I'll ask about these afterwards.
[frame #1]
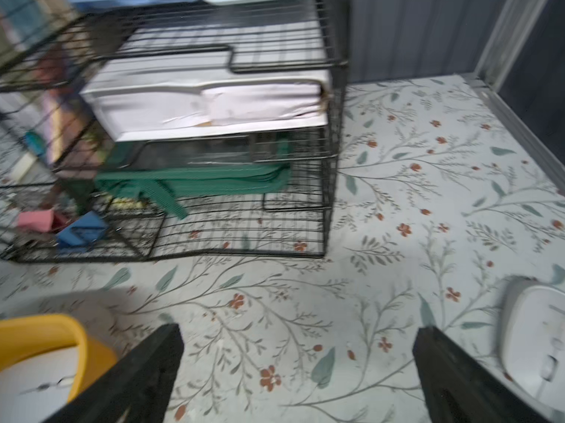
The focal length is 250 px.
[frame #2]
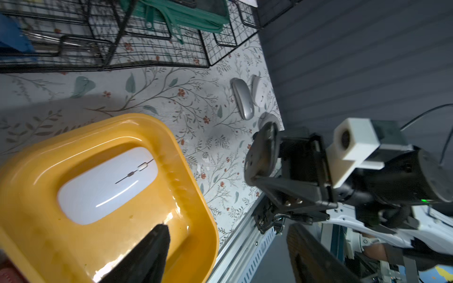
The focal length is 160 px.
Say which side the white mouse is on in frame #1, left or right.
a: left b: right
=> b
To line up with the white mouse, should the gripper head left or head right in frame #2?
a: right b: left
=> b
